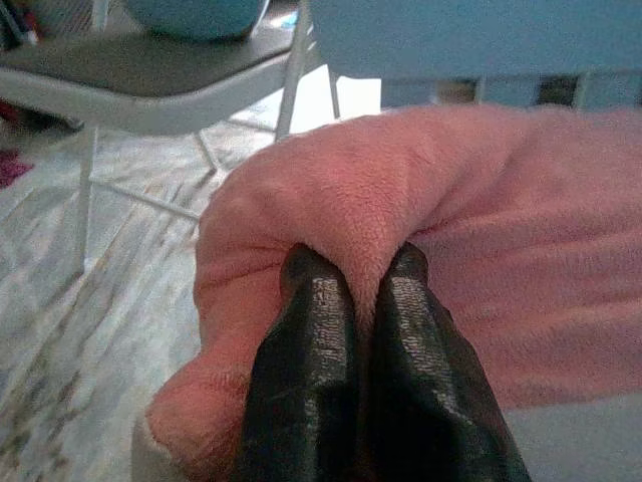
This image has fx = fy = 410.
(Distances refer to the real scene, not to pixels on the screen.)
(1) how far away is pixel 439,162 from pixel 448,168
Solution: 0.3 cm
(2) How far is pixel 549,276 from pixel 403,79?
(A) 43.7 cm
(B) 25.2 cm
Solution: B
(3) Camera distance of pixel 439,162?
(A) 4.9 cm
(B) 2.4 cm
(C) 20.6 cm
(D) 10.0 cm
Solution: D
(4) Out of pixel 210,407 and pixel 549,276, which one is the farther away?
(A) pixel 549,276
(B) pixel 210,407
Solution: A
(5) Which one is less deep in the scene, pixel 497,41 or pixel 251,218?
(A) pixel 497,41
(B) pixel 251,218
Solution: B
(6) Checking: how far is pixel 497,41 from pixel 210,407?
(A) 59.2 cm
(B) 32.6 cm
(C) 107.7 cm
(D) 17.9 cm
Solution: B
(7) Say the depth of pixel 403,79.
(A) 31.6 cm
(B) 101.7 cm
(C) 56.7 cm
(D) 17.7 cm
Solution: A
